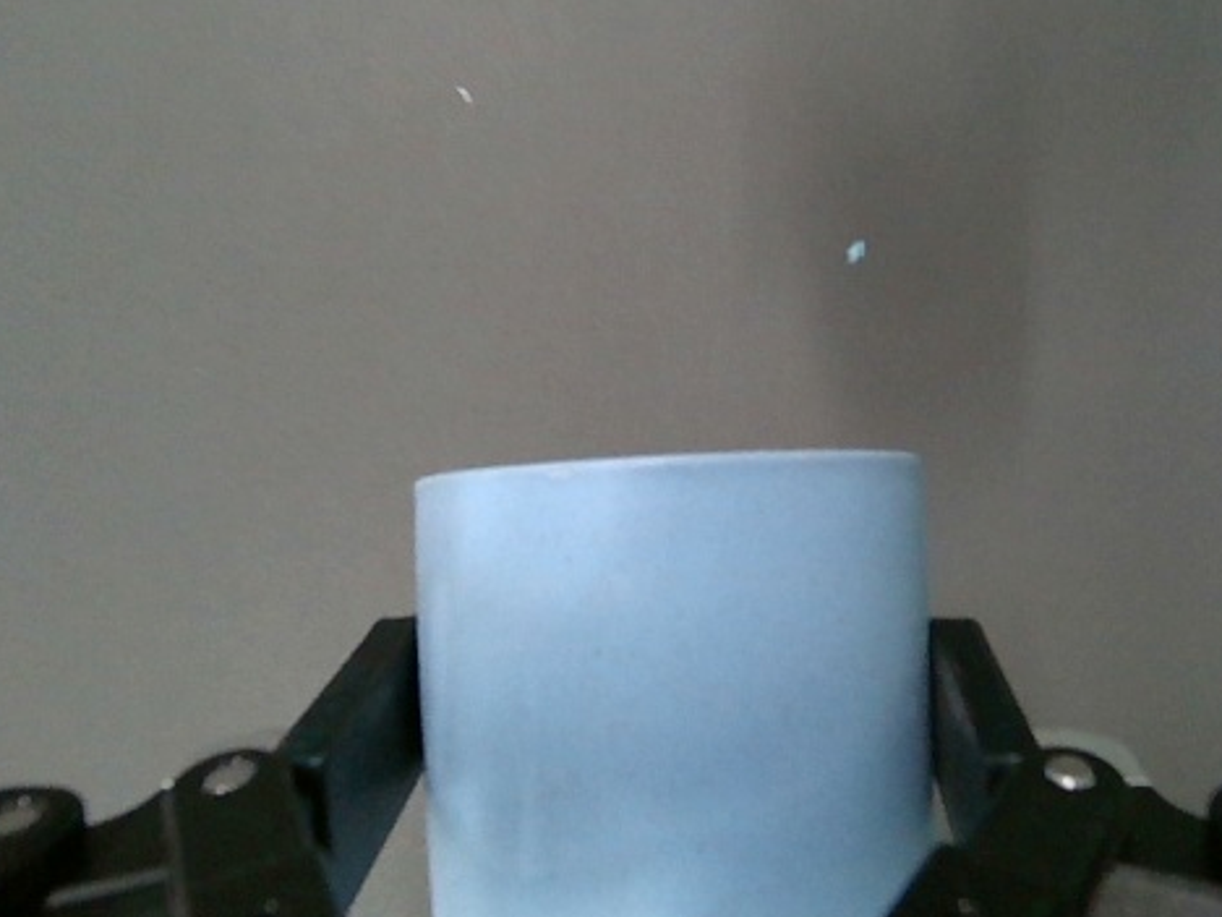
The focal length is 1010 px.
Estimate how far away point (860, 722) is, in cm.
12.0
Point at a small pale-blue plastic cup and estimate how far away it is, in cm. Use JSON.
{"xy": [674, 646], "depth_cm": 11.3}
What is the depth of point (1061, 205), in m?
0.365
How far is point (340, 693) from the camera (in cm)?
13.0
